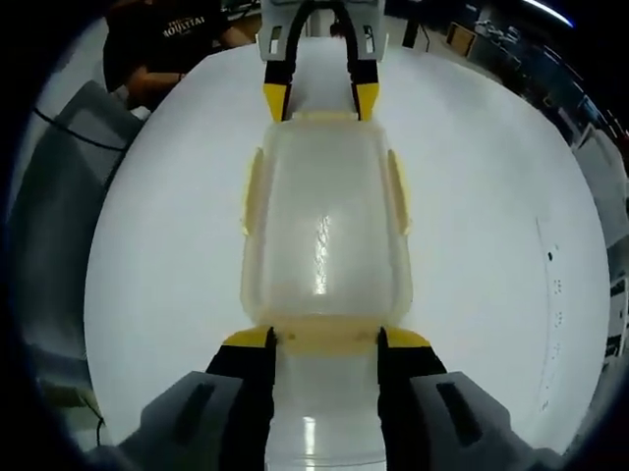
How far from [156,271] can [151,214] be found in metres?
0.062

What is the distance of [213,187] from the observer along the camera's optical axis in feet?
0.533

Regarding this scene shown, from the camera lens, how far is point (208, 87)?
23.2 centimetres

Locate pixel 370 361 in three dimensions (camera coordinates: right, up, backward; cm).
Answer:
(3.1, -8.1, -11.7)

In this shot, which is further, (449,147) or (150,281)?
(449,147)

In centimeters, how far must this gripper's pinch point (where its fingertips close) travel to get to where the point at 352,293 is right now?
2.2

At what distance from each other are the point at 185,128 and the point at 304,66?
19.9 centimetres

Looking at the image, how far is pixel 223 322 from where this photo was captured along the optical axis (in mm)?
126

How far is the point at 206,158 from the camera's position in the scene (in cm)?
17.5

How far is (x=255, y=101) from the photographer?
0.674 ft

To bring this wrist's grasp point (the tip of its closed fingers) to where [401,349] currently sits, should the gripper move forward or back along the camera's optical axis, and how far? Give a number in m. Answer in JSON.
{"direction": "back", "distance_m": 0.045}

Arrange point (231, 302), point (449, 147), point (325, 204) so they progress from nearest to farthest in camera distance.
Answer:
point (231, 302) < point (325, 204) < point (449, 147)

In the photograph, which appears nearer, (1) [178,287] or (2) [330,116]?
(1) [178,287]

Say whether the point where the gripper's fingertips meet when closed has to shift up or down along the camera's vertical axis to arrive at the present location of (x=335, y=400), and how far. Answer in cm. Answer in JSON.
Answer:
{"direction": "down", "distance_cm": 5.3}

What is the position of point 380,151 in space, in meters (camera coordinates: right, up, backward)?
(0.051, 0.076, -0.163)

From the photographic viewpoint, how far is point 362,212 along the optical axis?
0.152m

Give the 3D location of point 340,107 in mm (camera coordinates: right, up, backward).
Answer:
(20, 146, -196)

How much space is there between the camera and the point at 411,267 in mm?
138

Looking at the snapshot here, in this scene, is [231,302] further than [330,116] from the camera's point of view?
No

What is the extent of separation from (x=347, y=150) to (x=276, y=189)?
6.7 cm

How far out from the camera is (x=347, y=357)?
12.1 cm

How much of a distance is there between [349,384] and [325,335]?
0.129 feet

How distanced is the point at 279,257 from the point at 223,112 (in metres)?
0.202

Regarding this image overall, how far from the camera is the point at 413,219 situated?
5.90 inches

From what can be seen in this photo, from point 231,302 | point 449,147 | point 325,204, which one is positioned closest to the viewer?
point 231,302

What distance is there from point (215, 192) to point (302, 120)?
101 millimetres

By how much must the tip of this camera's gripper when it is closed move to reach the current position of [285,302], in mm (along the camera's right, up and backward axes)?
(-36, 13, -5)
